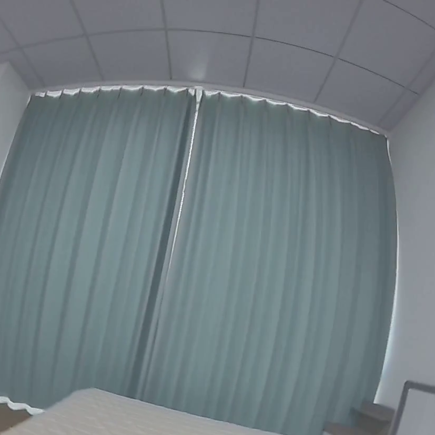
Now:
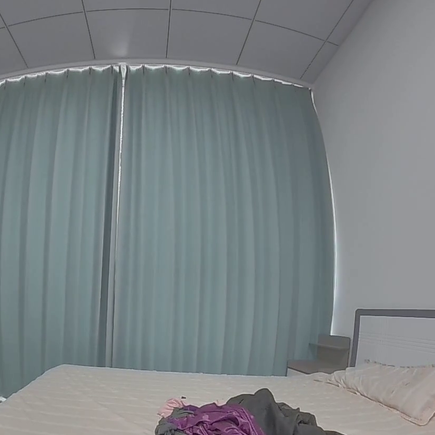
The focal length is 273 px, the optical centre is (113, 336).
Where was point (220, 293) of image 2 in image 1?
[267, 341]
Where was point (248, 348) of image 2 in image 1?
[287, 402]
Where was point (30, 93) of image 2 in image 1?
[103, 106]
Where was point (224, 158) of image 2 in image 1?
[291, 198]
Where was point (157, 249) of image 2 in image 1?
[209, 285]
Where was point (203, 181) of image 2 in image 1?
[267, 220]
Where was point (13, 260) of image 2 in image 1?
[62, 272]
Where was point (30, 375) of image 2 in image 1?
[59, 389]
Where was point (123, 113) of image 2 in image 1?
[193, 139]
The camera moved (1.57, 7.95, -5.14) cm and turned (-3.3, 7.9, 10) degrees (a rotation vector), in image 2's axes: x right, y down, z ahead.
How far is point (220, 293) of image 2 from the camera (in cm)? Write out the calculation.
Same point in image 1: (267, 341)
Lens distortion: too large to triangulate
Depth by eye: about 183.4 cm
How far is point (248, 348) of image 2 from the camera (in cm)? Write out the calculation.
Same point in image 1: (287, 402)
Lens distortion: too large to triangulate
Depth by eye: about 185.0 cm
